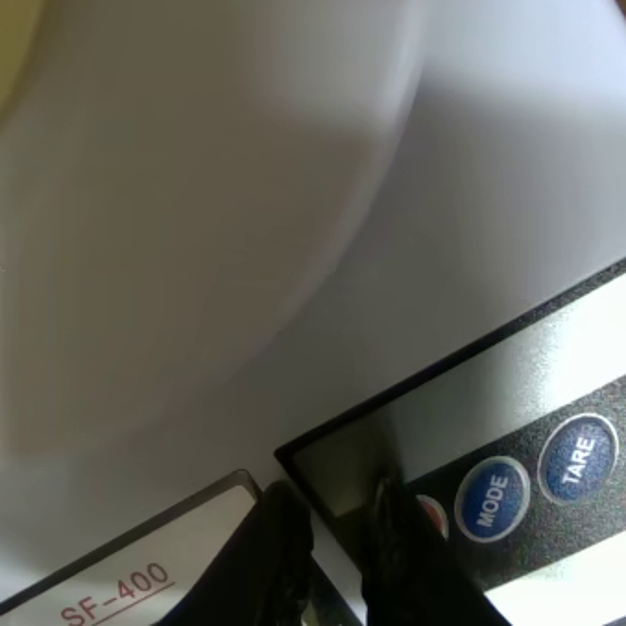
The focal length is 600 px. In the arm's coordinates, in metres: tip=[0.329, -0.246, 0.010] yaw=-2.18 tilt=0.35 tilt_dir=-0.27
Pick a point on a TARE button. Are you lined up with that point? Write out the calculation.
TARE button: at (580, 458)
Where the gripper would land: (333, 521)
Offset right in the image ≈ 0.038 m
Offset up in the image ≈ 0.012 m
Image right, in the arm's axes = (cos(yaw), sin(yaw)) = (cos(-2.18), sin(-2.18)) = (-0.572, -0.820)
Image up, in the arm's axes = (-sin(yaw), cos(yaw)) = (0.820, -0.572)
Move = offset right × image right + offset up × image up = 0.038 × (-0.572, -0.820) + 0.012 × (0.820, -0.572) = (-0.012, -0.038) m
Goal = tip + move = (0.329, -0.246) + (-0.012, -0.038) = (0.317, -0.284) m
Length of the move = √((-0.012)² + (-0.038)²) = 0.040 m
Lined up (within 0.02 m)? 0.040 ≥ 0.02, so no
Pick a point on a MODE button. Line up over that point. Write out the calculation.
MODE button: at (492, 499)
Where the gripper would land: (333, 521)
Offset right in the image ≈ 0.025 m
Offset up in the image ≈ 0.005 m
Image right, in the arm's axes = (cos(yaw), sin(yaw)) = (cos(-2.18), sin(-2.18)) = (-0.572, -0.820)
Image up, in the arm's axes = (-sin(yaw), cos(yaw)) = (0.820, -0.572)
Move = offset right × image right + offset up × image up = 0.025 × (-0.572, -0.820) + 0.005 × (0.820, -0.572) = (-0.010, -0.023) m
Goal = tip + move = (0.329, -0.246) + (-0.010, -0.023) = (0.319, -0.269) m
Length of the move = √((-0.010)² + (-0.023)²) = 0.025 m
Lined up already (within 0.02 m)? 0.025 ≥ 0.02, so no
